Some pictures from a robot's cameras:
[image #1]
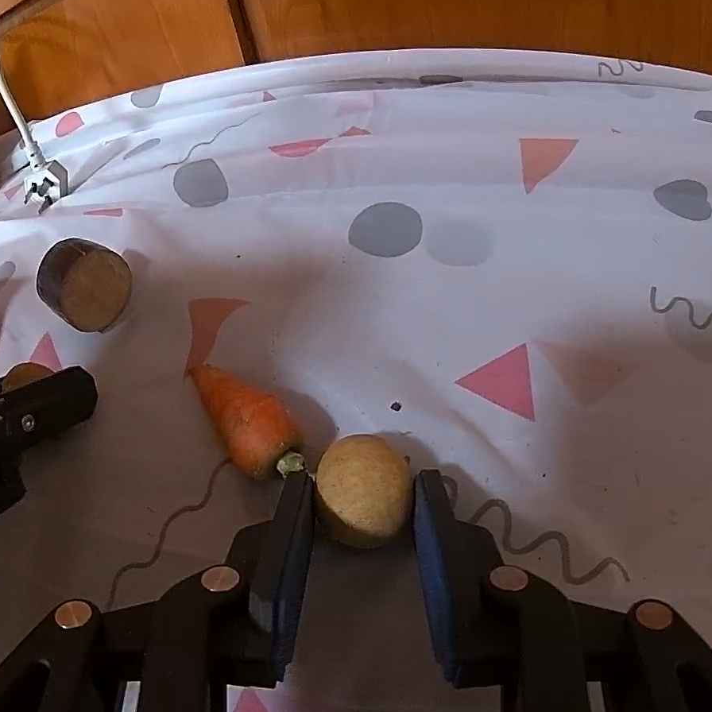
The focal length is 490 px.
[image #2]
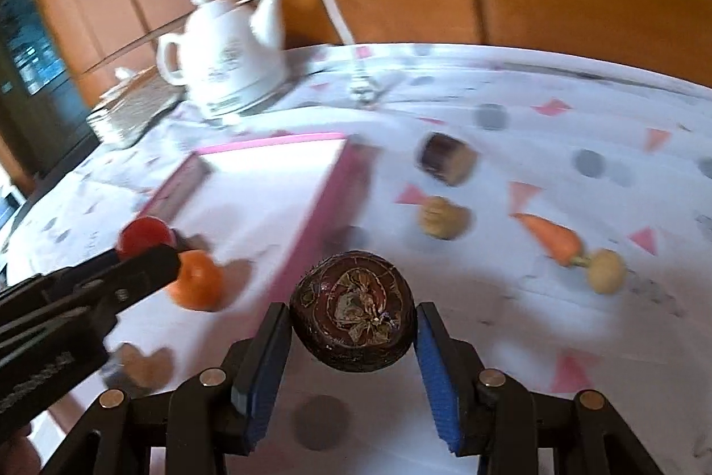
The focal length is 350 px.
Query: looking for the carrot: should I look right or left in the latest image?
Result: Right
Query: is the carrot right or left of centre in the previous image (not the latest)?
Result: Left
